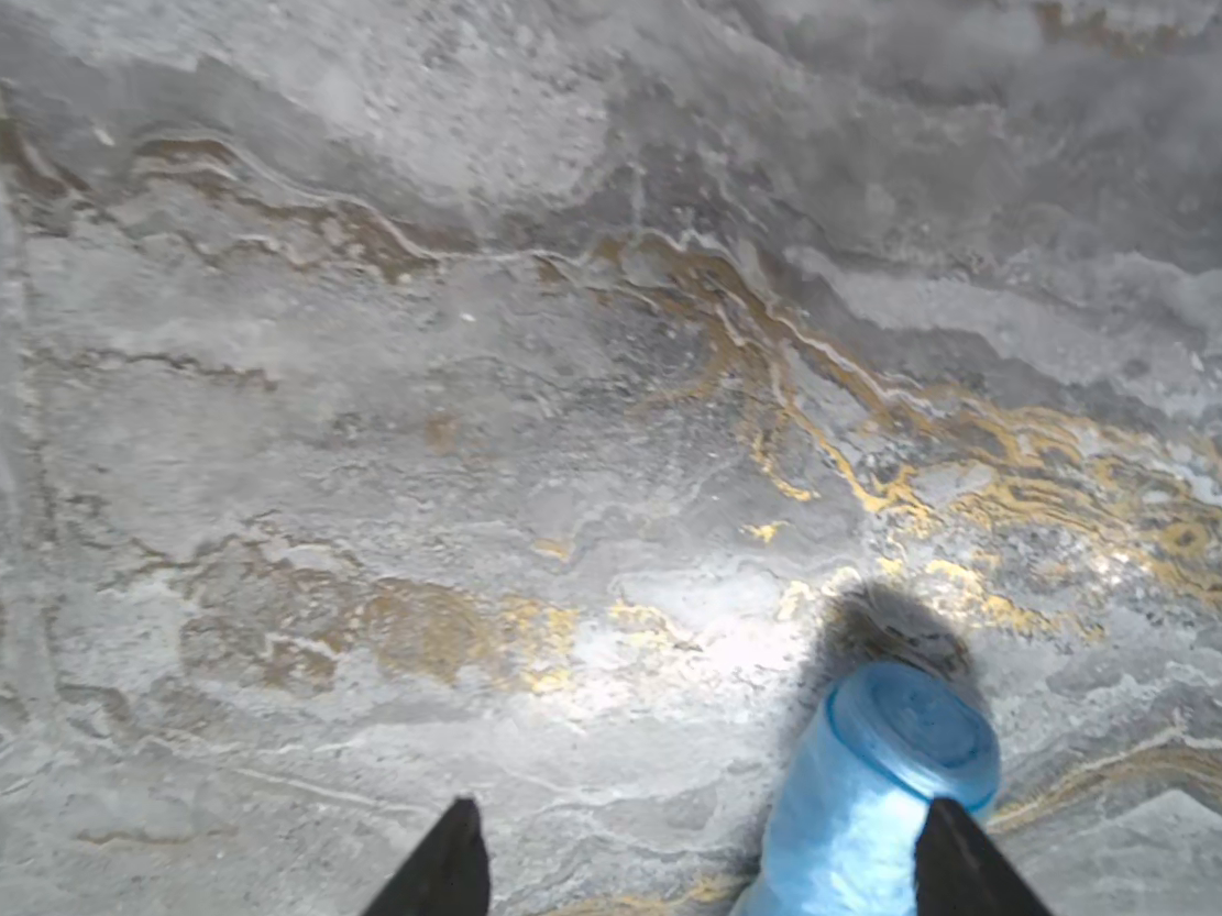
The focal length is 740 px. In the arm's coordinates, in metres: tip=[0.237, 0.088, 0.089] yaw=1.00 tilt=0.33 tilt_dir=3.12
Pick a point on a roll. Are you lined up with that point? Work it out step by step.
Roll: pixel (838, 878)
Where the gripper would land: (773, 587)
Offset right in the picture: about 0.017 m
Offset up in the picture: about -0.044 m
Picture right, in the arm's axes = (cos(yaw), sin(yaw)) = (cos(1.00), sin(1.00)) = (0.540, 0.841)
Picture up, in the arm's axes = (-sin(yaw), cos(yaw)) = (-0.841, 0.540)
Move = offset right * picture right + offset up * picture up = 0.017 * (0.540, 0.841) + (-0.044) * (-0.841, 0.540) = (0.046, -0.009) m
Target = tip + move = (0.237, 0.088) + (0.046, -0.009) = (0.283, 0.079) m
Distance to move = sqrt(0.046^2 + (-0.009)^2) = 0.047 m
Lined up (within 0.02 m)? 0.047 >= 0.02, so no
